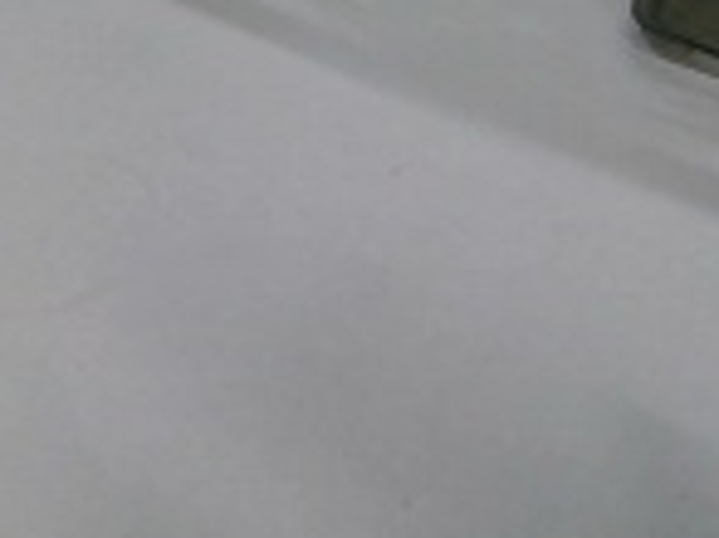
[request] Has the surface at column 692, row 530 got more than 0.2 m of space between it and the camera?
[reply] no
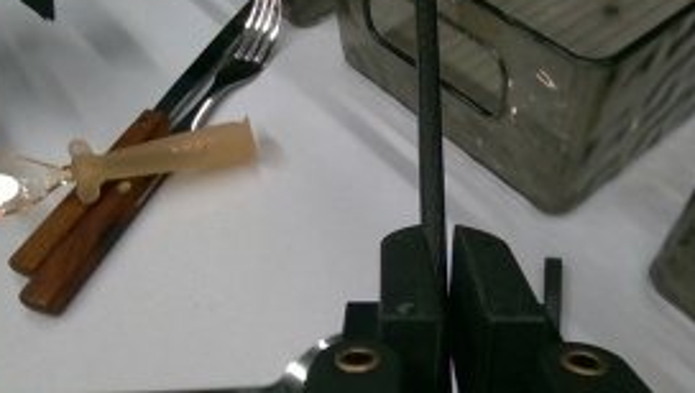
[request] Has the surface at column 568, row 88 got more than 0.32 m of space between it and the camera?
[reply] no
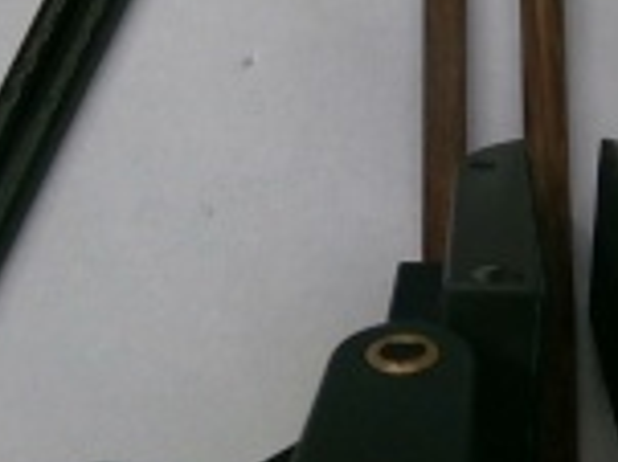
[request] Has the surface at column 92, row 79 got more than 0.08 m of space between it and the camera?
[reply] yes
